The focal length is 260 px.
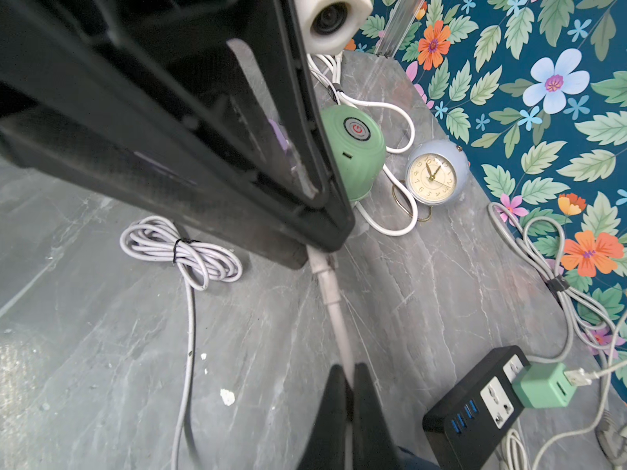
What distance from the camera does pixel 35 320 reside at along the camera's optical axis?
0.213m

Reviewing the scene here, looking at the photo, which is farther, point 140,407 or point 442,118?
point 442,118

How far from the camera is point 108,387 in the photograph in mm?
207

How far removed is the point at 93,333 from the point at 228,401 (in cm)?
11.2

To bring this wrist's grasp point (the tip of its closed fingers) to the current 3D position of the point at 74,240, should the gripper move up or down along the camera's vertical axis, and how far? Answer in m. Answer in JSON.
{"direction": "up", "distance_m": 0.045}

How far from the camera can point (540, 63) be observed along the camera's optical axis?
1.279ft

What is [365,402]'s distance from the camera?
2.90 inches

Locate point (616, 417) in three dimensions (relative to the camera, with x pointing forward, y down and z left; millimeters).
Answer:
(337, 247, -435)

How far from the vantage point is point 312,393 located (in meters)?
0.243

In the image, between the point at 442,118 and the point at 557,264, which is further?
the point at 442,118

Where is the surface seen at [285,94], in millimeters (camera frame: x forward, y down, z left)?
(79, -40, 8)

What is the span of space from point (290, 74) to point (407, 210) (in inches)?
13.75

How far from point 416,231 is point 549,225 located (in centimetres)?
26.2

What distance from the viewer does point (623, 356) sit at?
36.2 cm

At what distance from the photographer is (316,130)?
0.081m

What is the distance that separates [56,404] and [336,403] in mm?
222

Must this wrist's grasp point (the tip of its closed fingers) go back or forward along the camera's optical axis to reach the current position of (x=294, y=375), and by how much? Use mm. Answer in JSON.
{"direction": "forward", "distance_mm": 150}

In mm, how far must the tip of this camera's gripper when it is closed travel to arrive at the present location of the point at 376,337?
207

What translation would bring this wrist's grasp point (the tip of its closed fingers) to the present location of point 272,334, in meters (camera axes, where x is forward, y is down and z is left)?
(0.160, 0.039, 0.047)

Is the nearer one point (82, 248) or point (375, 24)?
point (82, 248)

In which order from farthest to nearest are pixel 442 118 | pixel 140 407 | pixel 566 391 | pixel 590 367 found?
pixel 442 118 > pixel 590 367 > pixel 566 391 > pixel 140 407

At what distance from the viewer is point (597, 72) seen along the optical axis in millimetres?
334

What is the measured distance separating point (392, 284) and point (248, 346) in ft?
0.590

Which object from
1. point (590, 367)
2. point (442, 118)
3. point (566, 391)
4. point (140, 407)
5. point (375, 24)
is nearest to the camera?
point (140, 407)

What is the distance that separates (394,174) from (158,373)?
37.6cm

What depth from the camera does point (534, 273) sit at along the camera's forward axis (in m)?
0.423

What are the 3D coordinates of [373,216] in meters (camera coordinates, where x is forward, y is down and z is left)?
(0.366, -0.025, -0.088)
